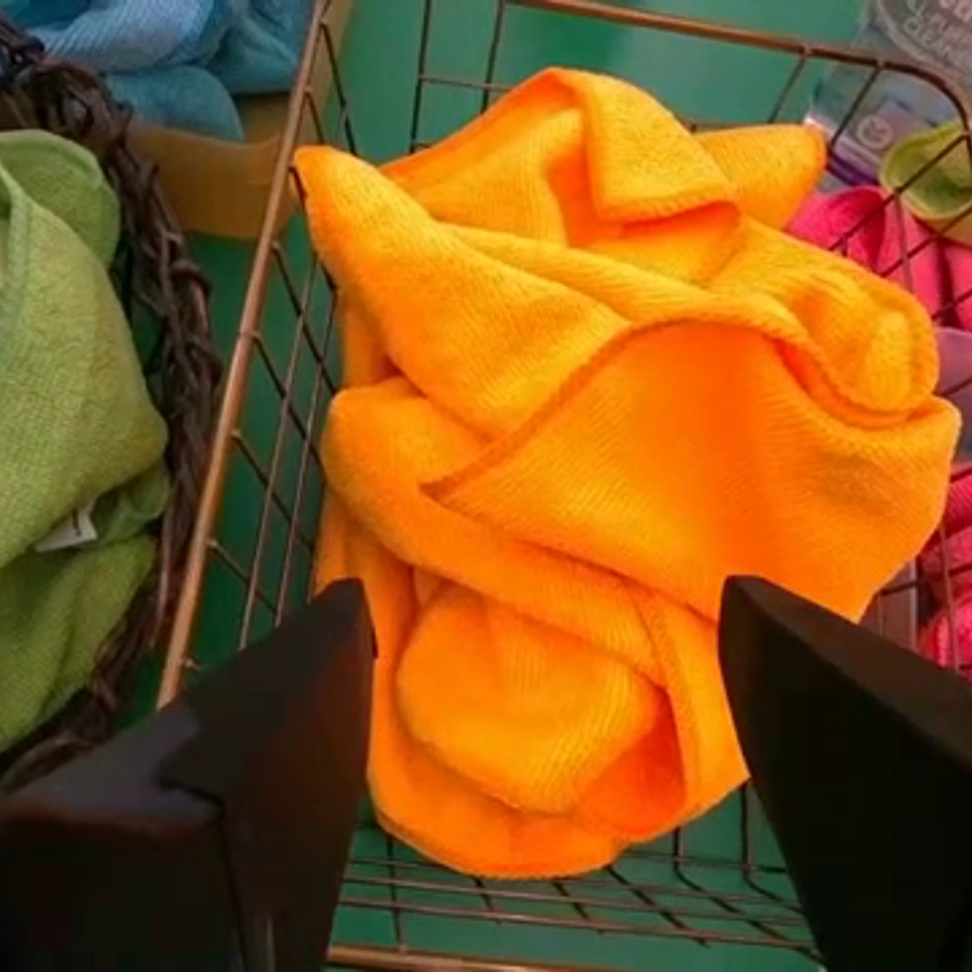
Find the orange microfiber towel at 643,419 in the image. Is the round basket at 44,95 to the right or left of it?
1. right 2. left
2
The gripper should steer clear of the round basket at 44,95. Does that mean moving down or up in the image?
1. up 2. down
2
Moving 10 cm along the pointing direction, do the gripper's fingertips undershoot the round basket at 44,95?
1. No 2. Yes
2
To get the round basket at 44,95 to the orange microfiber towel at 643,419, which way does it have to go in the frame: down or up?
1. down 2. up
1
